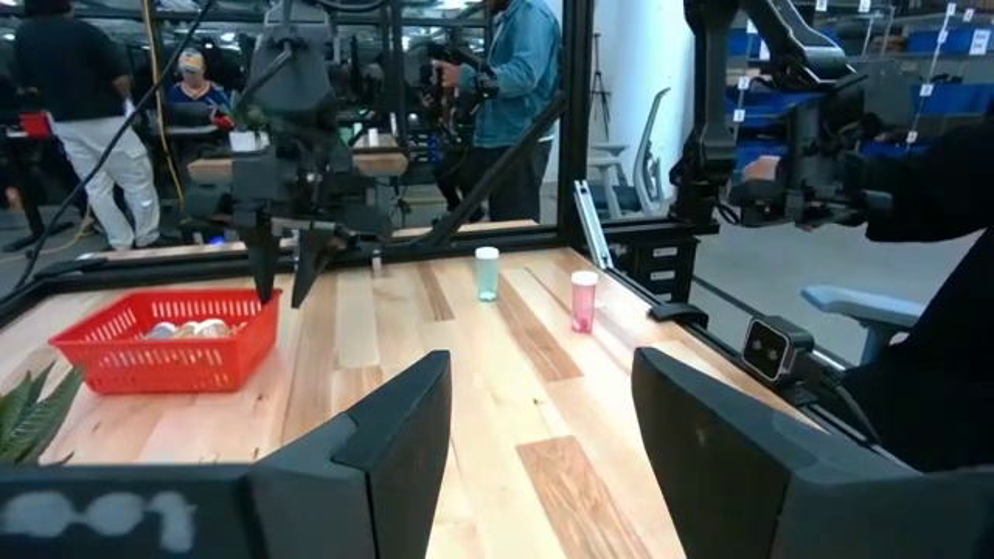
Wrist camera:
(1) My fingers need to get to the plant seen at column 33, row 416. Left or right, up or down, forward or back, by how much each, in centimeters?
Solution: Left 31.1 cm, down 13.3 cm, forward 17.4 cm
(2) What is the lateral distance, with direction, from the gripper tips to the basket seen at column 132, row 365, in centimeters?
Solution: Left 31.8 cm
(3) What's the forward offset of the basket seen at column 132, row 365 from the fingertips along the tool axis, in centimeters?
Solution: 27.0 cm
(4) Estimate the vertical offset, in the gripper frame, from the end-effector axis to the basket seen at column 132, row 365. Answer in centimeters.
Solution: Down 15.0 cm
